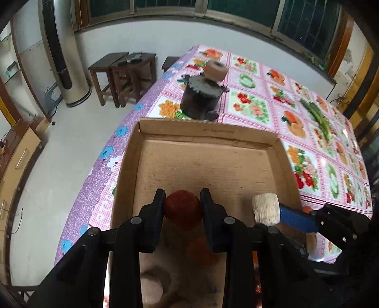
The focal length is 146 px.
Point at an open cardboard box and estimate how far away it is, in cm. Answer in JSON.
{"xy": [208, 132], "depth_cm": 18.2}
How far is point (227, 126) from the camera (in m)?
0.174
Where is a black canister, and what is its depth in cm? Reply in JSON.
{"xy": [201, 99], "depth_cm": 20.2}
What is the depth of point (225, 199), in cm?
16.2
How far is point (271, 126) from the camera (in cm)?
25.1
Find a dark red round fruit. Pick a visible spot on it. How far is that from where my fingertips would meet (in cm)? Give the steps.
Where the fingertips would meet: at (181, 193), depth ≈ 13.1 cm
Dark red round fruit: at (182, 210), depth ≈ 9.8 cm
Forward = object depth - fingertip depth = 9.8 - 13.1 = -3.3 cm
Right of the fingertips ≈ 0.1 cm
Down from the fingertips ≈ 0.4 cm
Straight-line distance = √(forward² + right² + down²) = √((-3.3)² + 0.1² + 0.4²) = 3.3 cm
